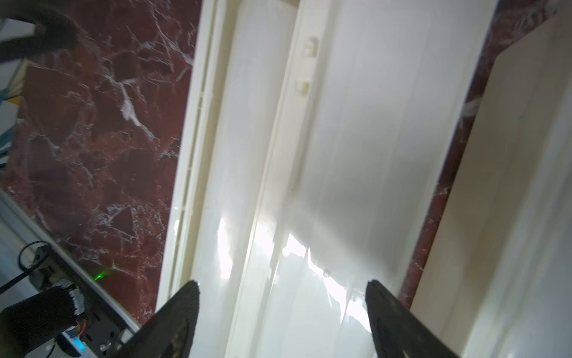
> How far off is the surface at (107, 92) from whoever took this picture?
around 27.8cm
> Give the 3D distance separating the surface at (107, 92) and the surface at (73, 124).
around 8.3cm
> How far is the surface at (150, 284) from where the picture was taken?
around 28.0cm
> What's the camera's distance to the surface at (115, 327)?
around 29.8cm
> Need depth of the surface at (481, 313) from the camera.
around 10.9cm
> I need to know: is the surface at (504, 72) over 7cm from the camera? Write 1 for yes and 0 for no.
1
